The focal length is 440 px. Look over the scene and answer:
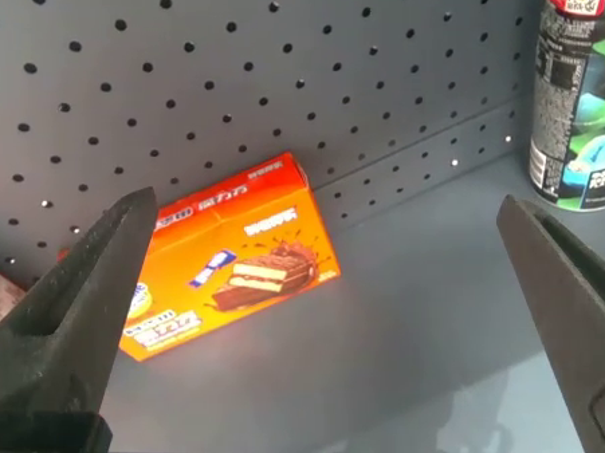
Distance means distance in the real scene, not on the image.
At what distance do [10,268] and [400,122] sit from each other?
0.966ft

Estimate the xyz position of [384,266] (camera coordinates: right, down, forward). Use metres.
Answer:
(0.064, 0.031, 0.345)

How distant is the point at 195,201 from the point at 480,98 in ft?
0.720

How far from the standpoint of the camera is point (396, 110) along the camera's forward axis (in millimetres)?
310

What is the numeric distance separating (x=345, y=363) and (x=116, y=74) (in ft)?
0.762

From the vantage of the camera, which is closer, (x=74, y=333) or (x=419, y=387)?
(x=74, y=333)

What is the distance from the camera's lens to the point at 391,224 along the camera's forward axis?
1.204ft

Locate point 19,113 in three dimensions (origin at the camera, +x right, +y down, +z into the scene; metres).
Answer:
(-0.154, -0.062, 0.234)

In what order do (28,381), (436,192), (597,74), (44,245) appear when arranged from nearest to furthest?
(28,381), (597,74), (44,245), (436,192)

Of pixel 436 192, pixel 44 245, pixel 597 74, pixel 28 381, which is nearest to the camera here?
pixel 28 381

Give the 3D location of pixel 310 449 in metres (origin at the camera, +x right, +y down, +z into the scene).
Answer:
(0.005, 0.142, 0.276)

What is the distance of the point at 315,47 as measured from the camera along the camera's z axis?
0.262 metres

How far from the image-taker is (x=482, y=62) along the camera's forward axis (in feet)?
0.993

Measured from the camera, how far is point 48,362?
71 mm

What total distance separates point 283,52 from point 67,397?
8.94 inches

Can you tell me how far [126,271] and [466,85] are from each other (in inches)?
11.16

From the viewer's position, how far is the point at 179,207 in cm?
29.8

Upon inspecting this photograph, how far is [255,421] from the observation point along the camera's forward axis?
0.970 feet

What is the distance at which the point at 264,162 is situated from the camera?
306 millimetres

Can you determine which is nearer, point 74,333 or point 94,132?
point 74,333

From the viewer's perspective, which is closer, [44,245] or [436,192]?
[44,245]

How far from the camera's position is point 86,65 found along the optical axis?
0.229 m

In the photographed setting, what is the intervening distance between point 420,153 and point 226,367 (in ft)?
0.724
